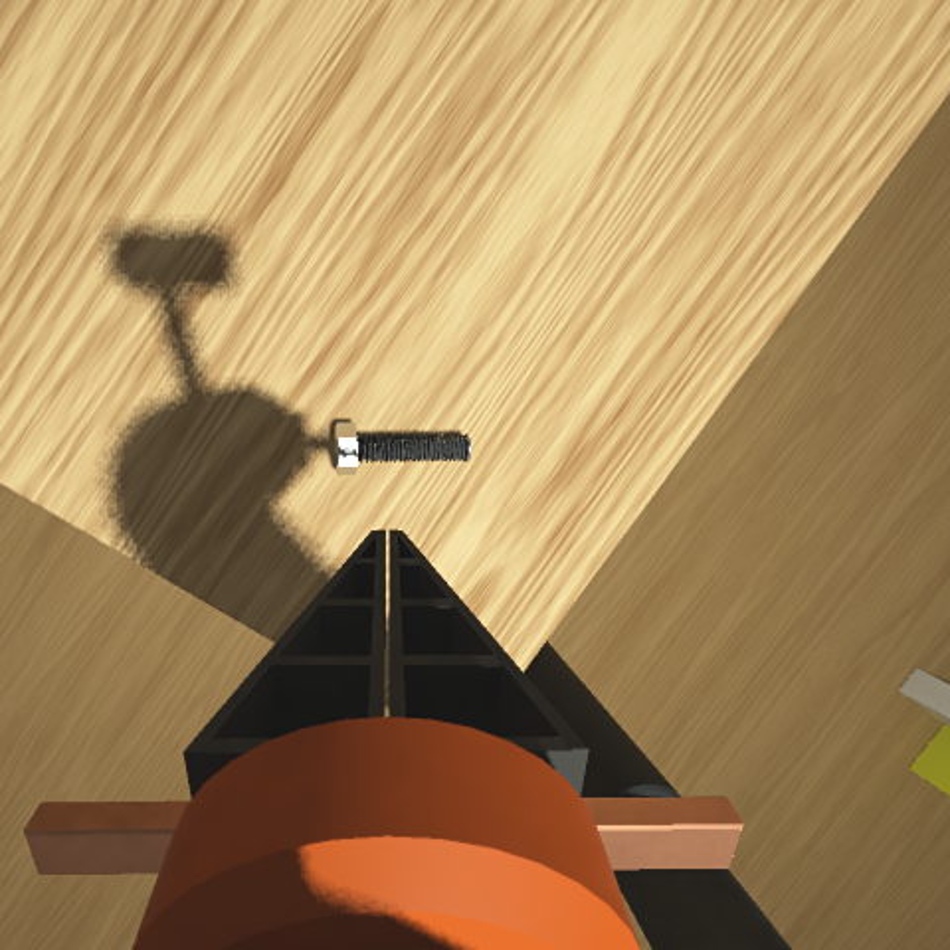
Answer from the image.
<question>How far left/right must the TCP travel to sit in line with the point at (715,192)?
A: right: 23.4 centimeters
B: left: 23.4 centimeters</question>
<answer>A</answer>
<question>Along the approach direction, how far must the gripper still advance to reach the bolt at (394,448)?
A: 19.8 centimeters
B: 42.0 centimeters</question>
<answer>A</answer>
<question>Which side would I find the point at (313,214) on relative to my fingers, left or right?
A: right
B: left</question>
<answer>B</answer>
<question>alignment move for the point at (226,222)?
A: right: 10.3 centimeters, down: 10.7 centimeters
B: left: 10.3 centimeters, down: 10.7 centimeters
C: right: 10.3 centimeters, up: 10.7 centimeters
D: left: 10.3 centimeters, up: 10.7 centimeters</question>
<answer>D</answer>
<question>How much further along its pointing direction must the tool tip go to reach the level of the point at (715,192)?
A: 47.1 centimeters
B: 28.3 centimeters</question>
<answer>B</answer>
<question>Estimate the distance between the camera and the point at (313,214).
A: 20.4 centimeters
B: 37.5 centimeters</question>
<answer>B</answer>
